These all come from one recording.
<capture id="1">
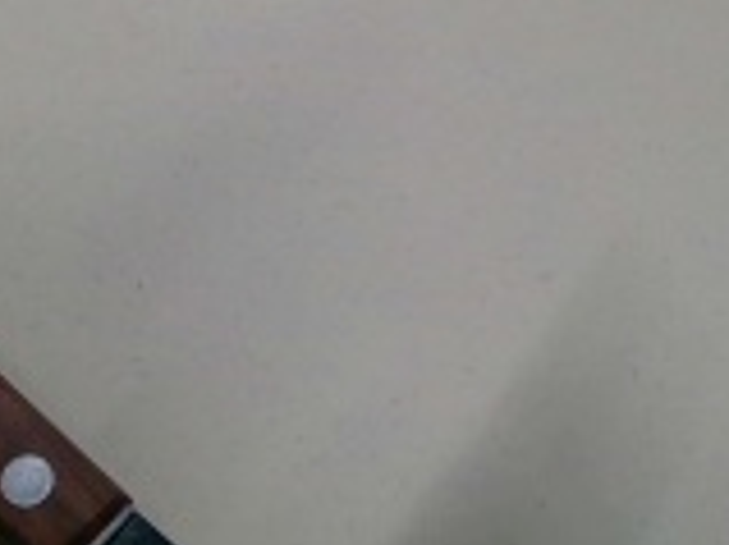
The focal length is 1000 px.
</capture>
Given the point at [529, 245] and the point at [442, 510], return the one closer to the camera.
point at [442, 510]

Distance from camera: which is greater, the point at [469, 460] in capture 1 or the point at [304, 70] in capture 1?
point at [304, 70] in capture 1

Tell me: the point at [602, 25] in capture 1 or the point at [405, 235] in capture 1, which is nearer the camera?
point at [405, 235] in capture 1

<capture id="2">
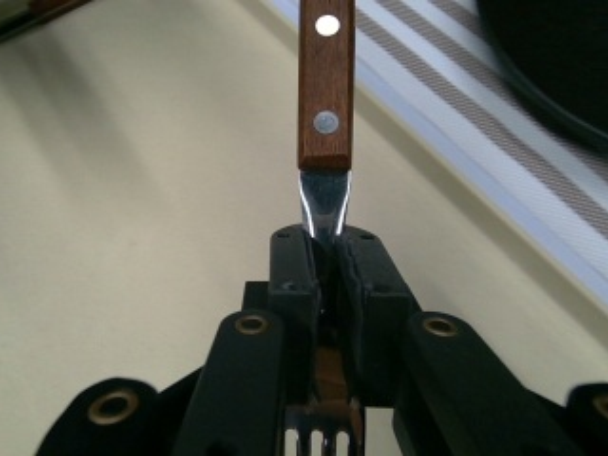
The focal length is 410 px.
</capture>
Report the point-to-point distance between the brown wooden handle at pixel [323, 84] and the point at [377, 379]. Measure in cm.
5.6

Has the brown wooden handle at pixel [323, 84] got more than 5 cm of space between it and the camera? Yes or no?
yes

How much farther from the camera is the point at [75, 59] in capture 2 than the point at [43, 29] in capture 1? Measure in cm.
7.9

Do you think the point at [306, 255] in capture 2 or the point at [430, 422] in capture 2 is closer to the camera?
point at [430, 422] in capture 2

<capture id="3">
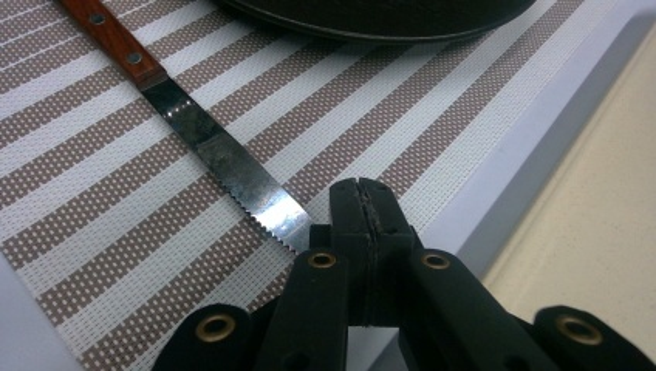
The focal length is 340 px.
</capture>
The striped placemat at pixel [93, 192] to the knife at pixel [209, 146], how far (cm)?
4.2

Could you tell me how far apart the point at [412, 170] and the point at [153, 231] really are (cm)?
9.5

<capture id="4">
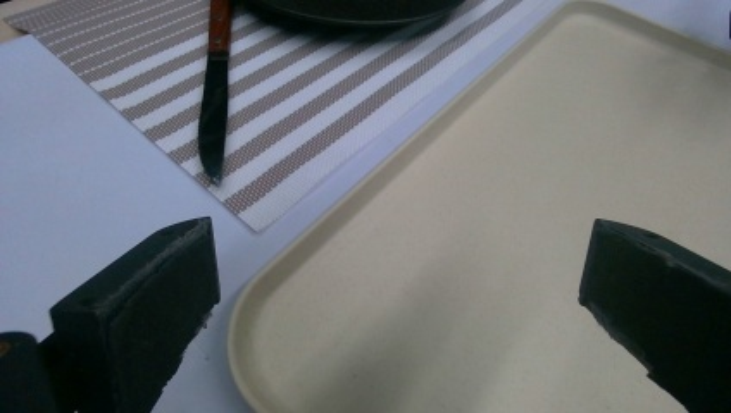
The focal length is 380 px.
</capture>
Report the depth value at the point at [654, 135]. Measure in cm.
23.7

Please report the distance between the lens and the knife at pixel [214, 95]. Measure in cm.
21.4

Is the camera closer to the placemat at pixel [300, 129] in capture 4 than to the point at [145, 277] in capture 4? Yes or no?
no

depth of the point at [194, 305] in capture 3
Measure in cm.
10.2

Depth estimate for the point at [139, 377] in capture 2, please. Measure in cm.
16.5

